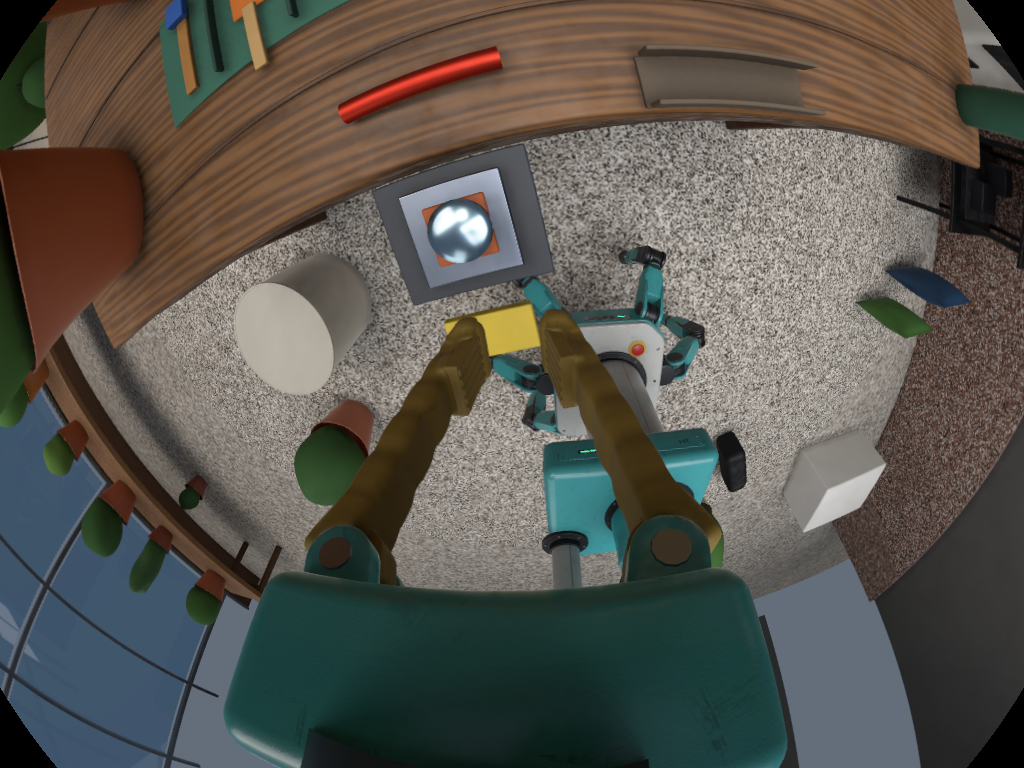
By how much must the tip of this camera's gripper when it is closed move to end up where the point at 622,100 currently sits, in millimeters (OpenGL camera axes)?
(92, 219, -50)

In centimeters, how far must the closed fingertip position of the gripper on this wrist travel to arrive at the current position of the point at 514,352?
119.3

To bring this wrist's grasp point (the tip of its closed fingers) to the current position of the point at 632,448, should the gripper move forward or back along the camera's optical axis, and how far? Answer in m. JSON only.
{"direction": "back", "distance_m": 0.082}

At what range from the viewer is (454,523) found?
2.04 m

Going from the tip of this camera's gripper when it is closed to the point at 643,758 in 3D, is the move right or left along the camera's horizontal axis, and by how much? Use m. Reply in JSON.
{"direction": "right", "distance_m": 0.016}

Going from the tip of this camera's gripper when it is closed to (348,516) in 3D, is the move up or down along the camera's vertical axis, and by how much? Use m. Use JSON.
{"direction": "down", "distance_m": 0.055}

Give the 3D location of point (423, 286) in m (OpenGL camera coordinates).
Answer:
(-0.084, 0.092, -0.324)

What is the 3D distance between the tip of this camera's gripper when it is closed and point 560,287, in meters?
1.09

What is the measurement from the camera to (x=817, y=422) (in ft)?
5.01

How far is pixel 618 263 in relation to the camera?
1.15 metres

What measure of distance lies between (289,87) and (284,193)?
11.2 centimetres

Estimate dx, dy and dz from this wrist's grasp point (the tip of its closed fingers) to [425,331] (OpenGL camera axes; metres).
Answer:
(-0.329, 0.179, -1.149)

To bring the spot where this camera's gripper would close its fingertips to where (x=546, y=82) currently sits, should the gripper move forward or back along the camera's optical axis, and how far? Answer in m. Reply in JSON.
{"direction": "forward", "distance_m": 0.046}

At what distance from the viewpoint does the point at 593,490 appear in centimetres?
54.1

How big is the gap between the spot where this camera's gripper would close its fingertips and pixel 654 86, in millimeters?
260

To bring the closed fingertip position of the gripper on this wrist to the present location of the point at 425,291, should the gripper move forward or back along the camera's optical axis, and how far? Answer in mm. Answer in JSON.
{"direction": "forward", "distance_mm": 151}

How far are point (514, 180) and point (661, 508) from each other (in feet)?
0.91

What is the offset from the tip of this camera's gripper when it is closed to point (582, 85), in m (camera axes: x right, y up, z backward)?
(0.057, 0.227, -0.045)

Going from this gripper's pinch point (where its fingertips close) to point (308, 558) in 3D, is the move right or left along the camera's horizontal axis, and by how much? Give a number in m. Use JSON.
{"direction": "left", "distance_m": 0.051}

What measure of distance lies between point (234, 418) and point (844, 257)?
3217 millimetres
